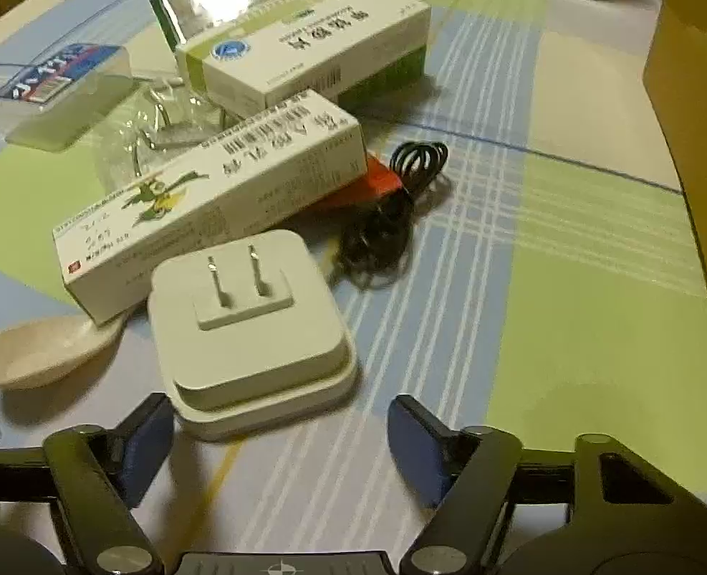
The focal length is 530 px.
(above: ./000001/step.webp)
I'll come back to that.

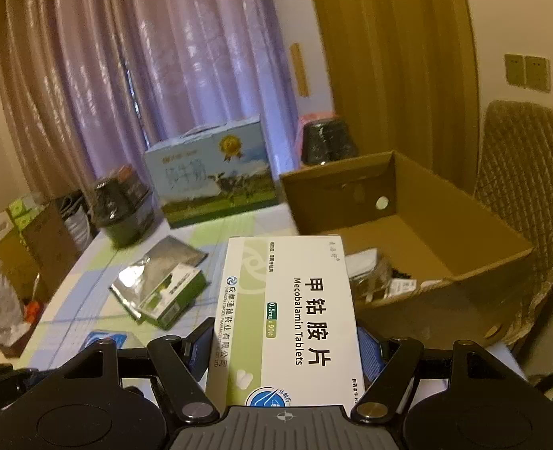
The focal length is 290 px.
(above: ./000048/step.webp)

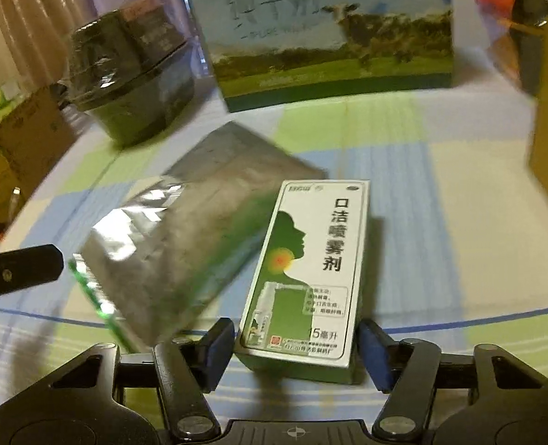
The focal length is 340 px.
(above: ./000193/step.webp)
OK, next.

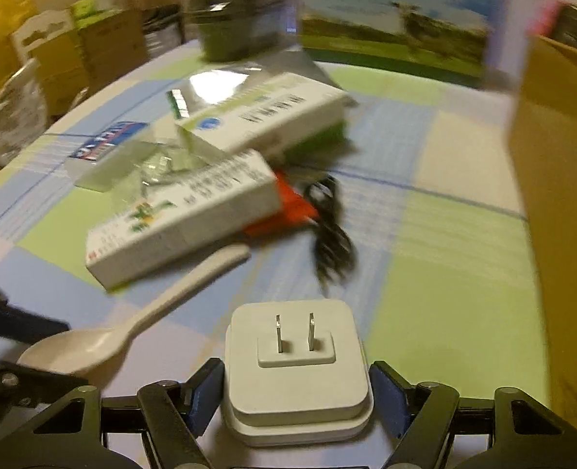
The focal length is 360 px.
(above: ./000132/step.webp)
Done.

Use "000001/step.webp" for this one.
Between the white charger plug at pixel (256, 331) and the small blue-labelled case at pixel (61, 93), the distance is 20.7 centimetres.
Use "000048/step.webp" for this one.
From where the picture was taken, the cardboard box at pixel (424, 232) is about 44.8 centimetres away.
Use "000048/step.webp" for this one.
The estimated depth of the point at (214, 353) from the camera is 11.5 centimetres.
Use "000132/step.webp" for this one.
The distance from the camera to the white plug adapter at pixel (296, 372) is 12.0 centimetres.
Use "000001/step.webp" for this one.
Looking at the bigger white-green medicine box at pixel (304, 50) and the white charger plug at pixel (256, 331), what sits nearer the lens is the white charger plug.
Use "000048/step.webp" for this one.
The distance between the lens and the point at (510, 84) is 58.1 centimetres.
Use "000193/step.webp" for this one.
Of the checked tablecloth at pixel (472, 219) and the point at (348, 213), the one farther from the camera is the checked tablecloth at pixel (472, 219).
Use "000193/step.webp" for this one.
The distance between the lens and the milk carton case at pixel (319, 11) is 30.6 centimetres.
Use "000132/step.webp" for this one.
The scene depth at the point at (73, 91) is 100.9 centimetres.
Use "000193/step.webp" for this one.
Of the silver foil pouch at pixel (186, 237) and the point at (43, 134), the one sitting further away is the point at (43, 134).
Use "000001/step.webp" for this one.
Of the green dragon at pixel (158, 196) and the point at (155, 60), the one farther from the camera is the point at (155, 60).
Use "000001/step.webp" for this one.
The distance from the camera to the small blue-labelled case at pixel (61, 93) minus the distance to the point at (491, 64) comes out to -7.5 centimetres.
